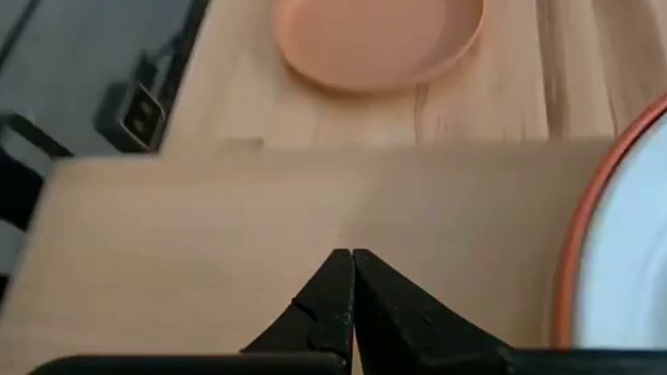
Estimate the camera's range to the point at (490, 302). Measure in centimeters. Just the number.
13.2
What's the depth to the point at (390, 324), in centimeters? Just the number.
7.0
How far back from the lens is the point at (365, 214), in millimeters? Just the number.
149
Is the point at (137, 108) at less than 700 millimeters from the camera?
yes
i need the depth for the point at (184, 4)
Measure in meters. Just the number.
0.440
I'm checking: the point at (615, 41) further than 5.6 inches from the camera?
yes
